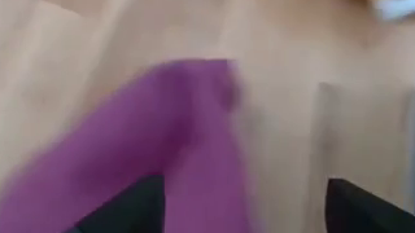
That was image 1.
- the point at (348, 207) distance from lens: 9 cm
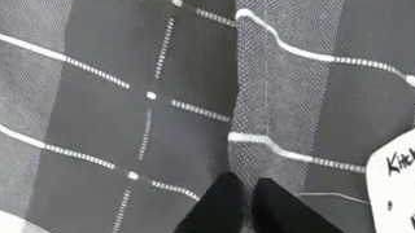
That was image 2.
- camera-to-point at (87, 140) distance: 15 cm
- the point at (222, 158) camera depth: 15 cm
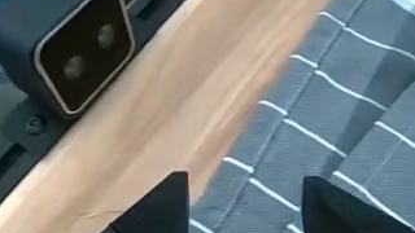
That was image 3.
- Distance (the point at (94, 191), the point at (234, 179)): 6 cm
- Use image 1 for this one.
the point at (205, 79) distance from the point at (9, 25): 14 cm
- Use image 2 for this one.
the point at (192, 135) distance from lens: 15 cm
